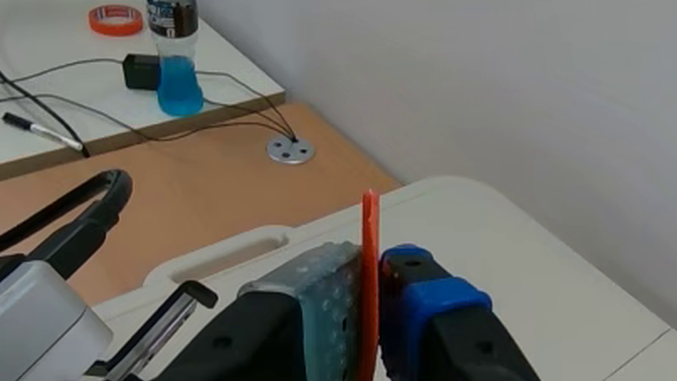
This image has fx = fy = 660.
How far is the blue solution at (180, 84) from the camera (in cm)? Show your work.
Physical size ≈ 9.0 cm
Endpoints: (180, 56), (180, 114)
Apparent size = 114 - 56 = 58 px
Depth = focal length * physical size / apparent size = 660 * 9.0 / 58 = 102.4 cm
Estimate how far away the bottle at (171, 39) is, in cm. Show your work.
Physical size ≈ 5.7 cm
Endpoints: (155, 41), (195, 38)
Apparent size = sqrt((195 - 155)^2 + (41 - 38)^2) = 40 px
Depth = focal length * physical size / apparent size = 660 * 5.7 / 40 = 94.0 cm
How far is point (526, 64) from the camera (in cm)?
75.0
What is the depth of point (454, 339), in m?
0.093
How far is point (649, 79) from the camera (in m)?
0.646
